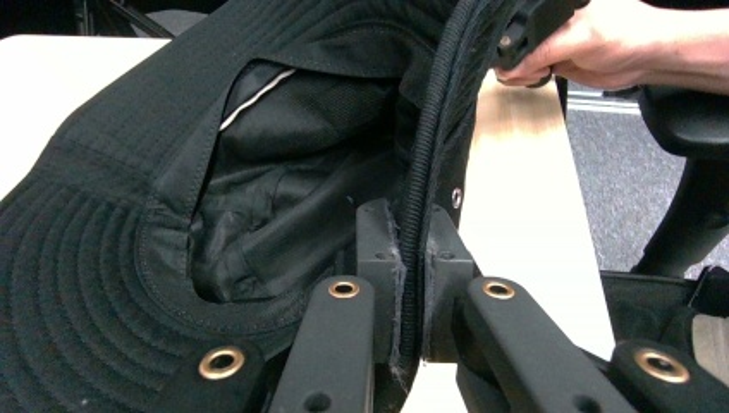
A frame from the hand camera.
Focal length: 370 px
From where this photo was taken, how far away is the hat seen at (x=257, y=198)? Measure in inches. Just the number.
9.8
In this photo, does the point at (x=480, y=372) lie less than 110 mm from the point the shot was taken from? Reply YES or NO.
YES.
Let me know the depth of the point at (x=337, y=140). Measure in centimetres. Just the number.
25.4
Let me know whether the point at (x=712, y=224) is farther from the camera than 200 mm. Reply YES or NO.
YES.
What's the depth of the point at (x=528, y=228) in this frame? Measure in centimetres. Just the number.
25.6
